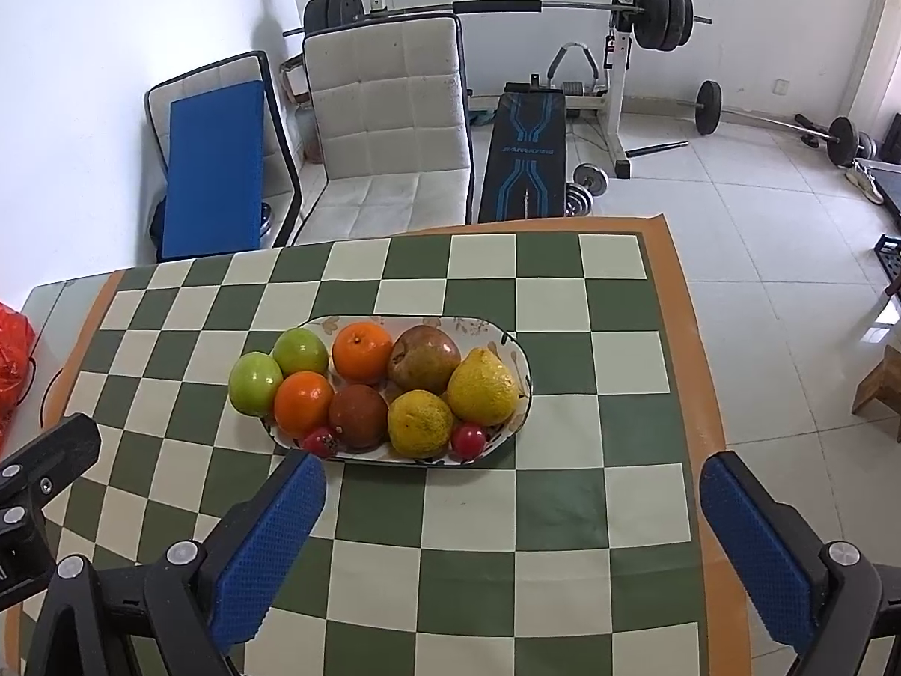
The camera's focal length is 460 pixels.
### I'd like to know the width of the smaller yellow fruit at column 420, row 421. Tell me briefly.
Close to 2.1 inches.

### Estimate the real-world distance between the blue cushion at column 216, row 130 and the smaller yellow fruit at column 420, row 421. Tell me briefly.
Estimated: 40.1 inches.

